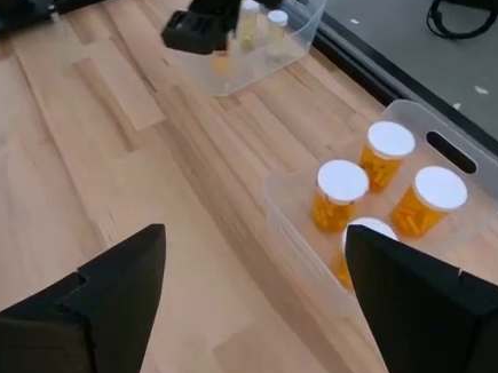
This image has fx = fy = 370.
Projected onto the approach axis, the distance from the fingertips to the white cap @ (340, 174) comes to 22.1 centimetres.
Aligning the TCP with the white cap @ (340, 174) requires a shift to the right.
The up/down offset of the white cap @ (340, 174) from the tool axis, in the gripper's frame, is 6.1 centimetres down.
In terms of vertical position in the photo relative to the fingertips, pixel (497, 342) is further down.
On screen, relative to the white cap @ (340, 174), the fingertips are lower.
